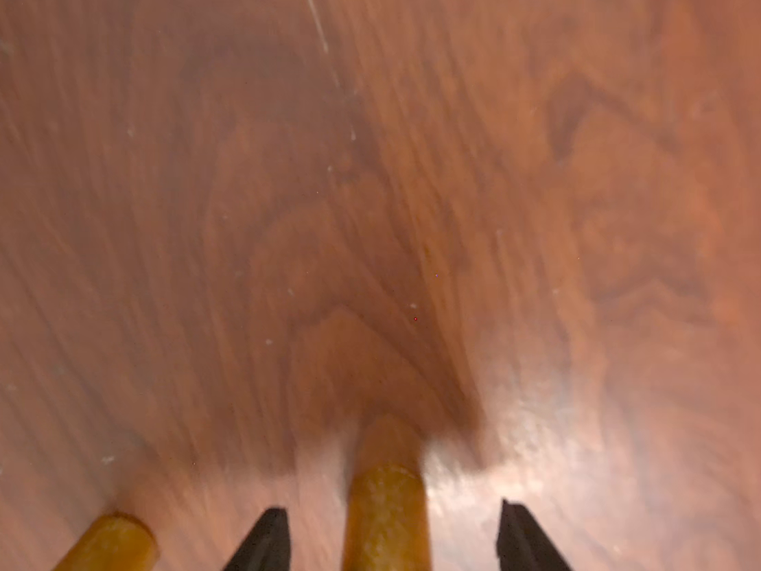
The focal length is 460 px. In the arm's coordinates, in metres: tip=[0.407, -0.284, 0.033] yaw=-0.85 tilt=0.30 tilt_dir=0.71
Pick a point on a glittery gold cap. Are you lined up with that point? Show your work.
Glittery gold cap: at (385, 556)
Spot straight below the gripper: (399, 522)
Error right in the image ~ -0.003 m
Error up in the image ~ 0.000 m
Image right, in the arm's axes = (cos(yaw), sin(yaw)) = (cos(-0.85), sin(-0.85)) = (0.660, -0.751)
Image up, in the arm's axes = (-sin(yaw), cos(yaw)) = (0.751, 0.660)
Move = error right * image right + error up * image up = -0.003 * (0.660, -0.751) + 0.000 * (0.751, 0.660) = (-0.002, 0.002) m
Target = tip + move = (0.407, -0.284) + (-0.002, 0.002) = (0.405, -0.282) m
Distance to move = sqrt((-0.002)**2 + 0.002**2) = 0.003 m
Lined up (within 0.02 m)? 0.003 < 0.02, so yes
